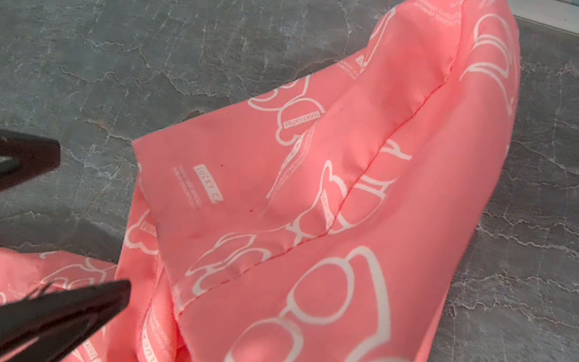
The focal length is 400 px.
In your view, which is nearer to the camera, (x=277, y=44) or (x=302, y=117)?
(x=302, y=117)

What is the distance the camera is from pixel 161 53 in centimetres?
35.6

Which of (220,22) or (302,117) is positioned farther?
(220,22)

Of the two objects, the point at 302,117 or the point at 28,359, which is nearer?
the point at 28,359

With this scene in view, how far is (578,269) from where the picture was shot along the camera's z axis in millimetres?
186

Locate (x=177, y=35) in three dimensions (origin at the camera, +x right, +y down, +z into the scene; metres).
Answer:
(-0.090, -0.116, 0.355)

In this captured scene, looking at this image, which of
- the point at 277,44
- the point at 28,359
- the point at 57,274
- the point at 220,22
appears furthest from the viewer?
the point at 220,22

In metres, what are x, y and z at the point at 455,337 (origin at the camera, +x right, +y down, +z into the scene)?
(0.089, 0.077, 0.202)

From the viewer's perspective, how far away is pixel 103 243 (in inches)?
12.34

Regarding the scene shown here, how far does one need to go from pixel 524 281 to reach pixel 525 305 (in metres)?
0.01

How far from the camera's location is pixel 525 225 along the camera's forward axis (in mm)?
203

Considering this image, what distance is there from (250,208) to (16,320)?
0.334 ft

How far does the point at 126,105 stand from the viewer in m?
0.35

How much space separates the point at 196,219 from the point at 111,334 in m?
0.07

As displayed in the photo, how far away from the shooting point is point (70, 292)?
17.0cm

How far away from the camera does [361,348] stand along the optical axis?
82 millimetres

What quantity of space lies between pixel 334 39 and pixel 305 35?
0.99 inches

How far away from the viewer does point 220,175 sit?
0.769ft

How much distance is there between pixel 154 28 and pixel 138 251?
204mm

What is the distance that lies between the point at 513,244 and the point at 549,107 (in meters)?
0.08

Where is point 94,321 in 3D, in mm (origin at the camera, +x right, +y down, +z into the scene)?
(-73, 50, 175)

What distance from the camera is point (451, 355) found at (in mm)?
201

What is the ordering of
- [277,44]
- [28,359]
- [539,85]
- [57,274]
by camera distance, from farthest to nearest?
[277,44] > [57,274] > [539,85] > [28,359]
